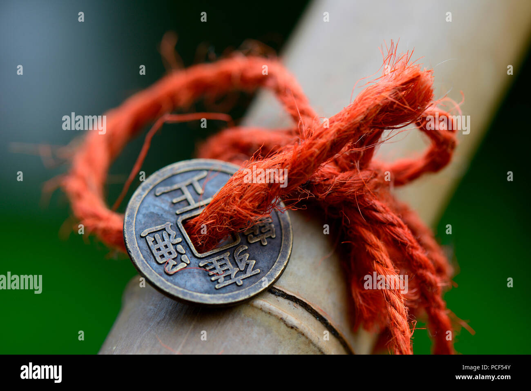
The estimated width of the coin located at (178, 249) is 0.9 in.
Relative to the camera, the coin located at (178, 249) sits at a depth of 3.8 in.
